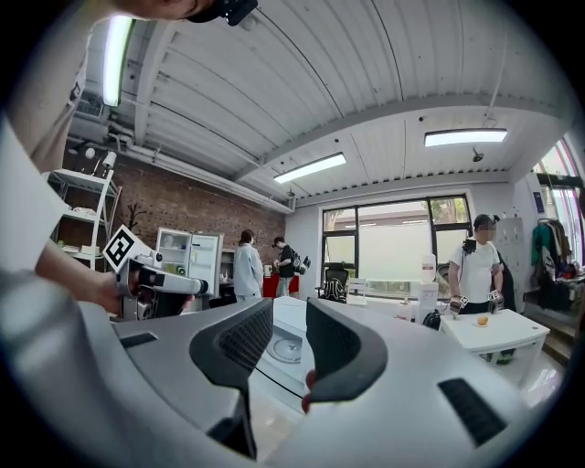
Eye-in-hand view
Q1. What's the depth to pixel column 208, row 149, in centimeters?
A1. 196.2 cm.

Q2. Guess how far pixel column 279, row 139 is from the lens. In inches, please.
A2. 72.0 in.

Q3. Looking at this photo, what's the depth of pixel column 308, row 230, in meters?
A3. 3.852 m.

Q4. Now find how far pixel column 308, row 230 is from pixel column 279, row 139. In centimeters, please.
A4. 251.5 cm.

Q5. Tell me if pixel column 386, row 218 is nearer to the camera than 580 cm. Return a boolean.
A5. True

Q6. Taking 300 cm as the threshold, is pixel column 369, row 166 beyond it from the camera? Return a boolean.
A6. False

